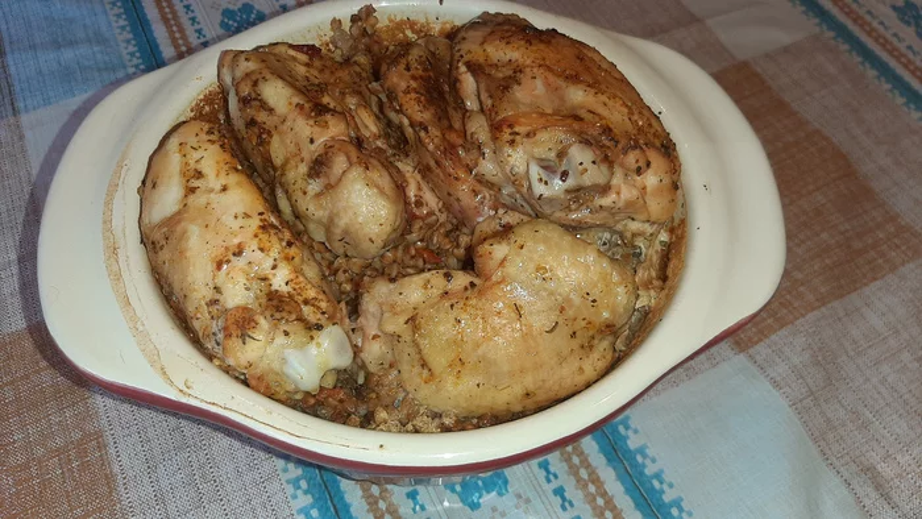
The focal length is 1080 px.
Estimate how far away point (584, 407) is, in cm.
41.5
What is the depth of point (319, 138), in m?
0.444
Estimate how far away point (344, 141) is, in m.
0.444
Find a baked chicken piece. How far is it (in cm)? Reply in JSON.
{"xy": [502, 323], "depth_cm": 43.0}
